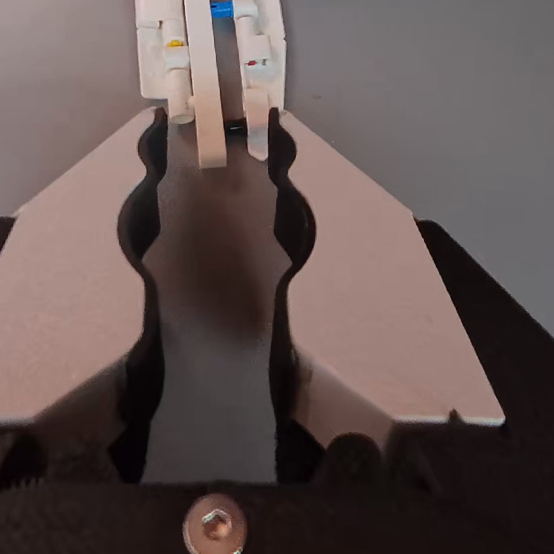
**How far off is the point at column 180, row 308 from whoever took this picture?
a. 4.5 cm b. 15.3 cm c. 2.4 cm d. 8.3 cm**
b. 15.3 cm

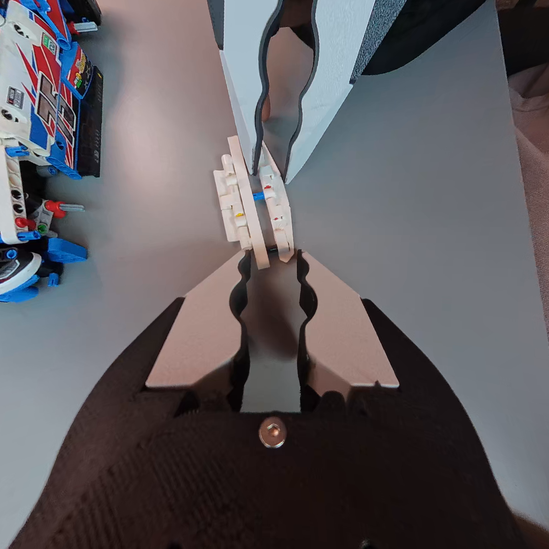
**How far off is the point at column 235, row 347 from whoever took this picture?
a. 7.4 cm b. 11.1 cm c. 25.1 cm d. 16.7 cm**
a. 7.4 cm

